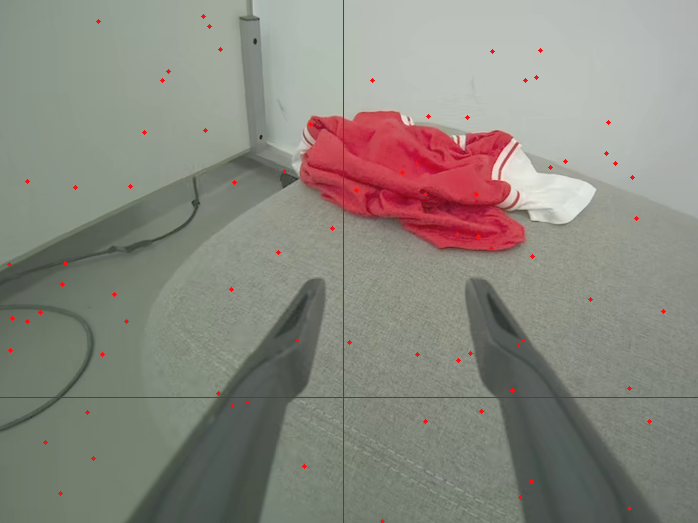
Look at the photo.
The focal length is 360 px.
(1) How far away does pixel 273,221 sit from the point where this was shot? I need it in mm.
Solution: 325
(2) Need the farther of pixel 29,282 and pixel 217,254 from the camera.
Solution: pixel 29,282
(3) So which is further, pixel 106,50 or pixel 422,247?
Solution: pixel 106,50
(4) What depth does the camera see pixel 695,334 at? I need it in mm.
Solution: 237
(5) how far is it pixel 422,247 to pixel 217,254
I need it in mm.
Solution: 167
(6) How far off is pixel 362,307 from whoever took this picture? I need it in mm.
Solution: 258
